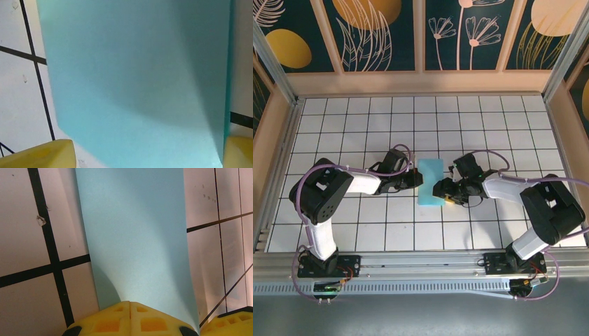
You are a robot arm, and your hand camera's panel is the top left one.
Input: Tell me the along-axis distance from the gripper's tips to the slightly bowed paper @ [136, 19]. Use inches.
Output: 1.1 in
